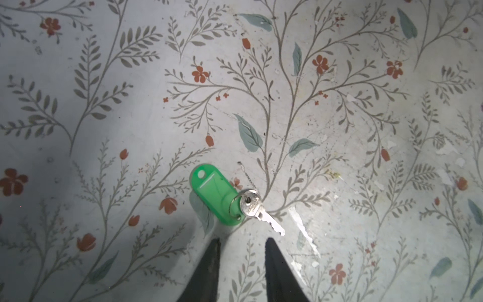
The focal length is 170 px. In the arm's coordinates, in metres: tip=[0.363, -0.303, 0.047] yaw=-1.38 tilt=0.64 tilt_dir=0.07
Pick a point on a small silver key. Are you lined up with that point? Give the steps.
Small silver key: at (252, 208)
Going straight down, the gripper lands at: (236, 232)
Gap right in the image ≈ 0.012 m
Gap up in the image ≈ 0.016 m
Image right, in the arm's axes = (cos(yaw), sin(yaw)) = (cos(-1.38), sin(-1.38)) = (0.190, -0.982)
Image up, in the arm's axes = (-sin(yaw), cos(yaw)) = (0.982, 0.190)
Move = gap right * image right + gap up * image up = 0.012 * (0.190, -0.982) + 0.016 * (0.982, 0.190) = (0.018, -0.009) m
New position = tip + move = (0.363, -0.303) + (0.018, -0.009) = (0.381, -0.312) m
Length of the move = sqrt(0.018^2 + (-0.009)^2) = 0.02012 m
Lined up (within 0.02 m)? 0.02012 >= 0.02, so no
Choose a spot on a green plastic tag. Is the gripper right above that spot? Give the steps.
Green plastic tag: at (213, 189)
Going straight down, the gripper lands at: (236, 232)
Gap right in the image ≈ -0.017 m
Gap up in the image ≈ 0.030 m
Image right, in the arm's axes = (cos(yaw), sin(yaw)) = (cos(-1.38), sin(-1.38)) = (0.190, -0.982)
Image up, in the arm's axes = (-sin(yaw), cos(yaw)) = (0.982, 0.190)
Move = gap right * image right + gap up * image up = -0.017 * (0.190, -0.982) + 0.030 * (0.982, 0.190) = (0.026, 0.022) m
New position = tip + move = (0.363, -0.303) + (0.026, 0.022) = (0.389, -0.281) m
Length of the move = sqrt(0.026^2 + 0.022^2) = 0.034 m
Lined up (within 0.02 m)? 0.034 >= 0.02, so no
